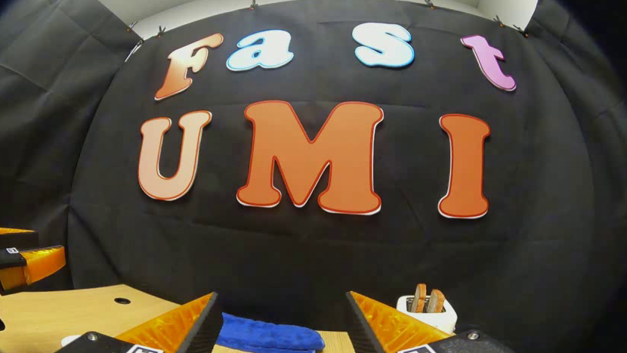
what is the distance from camera to the surface at 359,54 minus the distance to the surface at 415,243
Use inches. Answer in JSON. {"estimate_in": 5.4}
Guess how far the surface at 193,166 is from the lens. Use inches. Answer in JSON. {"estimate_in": 25.2}
Distance of the surface at 348,127 from the lens (inches)? Answer in JSON. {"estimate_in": 23.8}
Not the pixel distance, the real one: how far is the surface at 193,166 from the surface at 100,236 (inches)? Answer in JSON. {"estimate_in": 20.8}
Can you tell how far the surface at 80,150 is from the camera (inches)? Answer in JSON. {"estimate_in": 26.3}
What's the spatial distance between the surface at 415,243 and the surface at 80,150 (inches)? Answer in JSON. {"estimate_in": 50.2}
Estimate the distance between the camera and the surface at 455,120. Use inches. Answer in JSON. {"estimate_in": 22.2}
